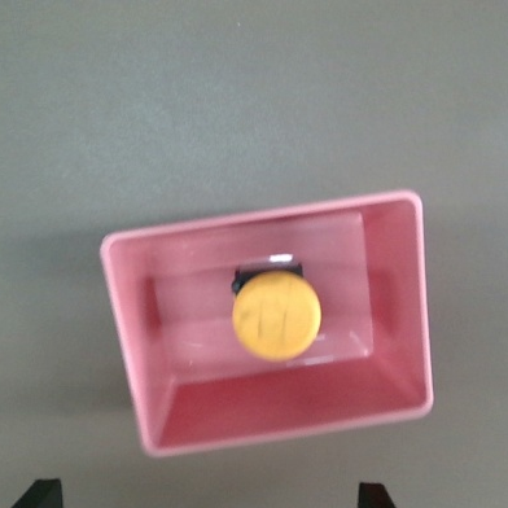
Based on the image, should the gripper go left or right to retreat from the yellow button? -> left
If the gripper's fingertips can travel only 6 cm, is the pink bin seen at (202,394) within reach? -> no
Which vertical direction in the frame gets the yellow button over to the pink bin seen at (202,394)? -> down
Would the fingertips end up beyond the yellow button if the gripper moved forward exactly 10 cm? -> yes
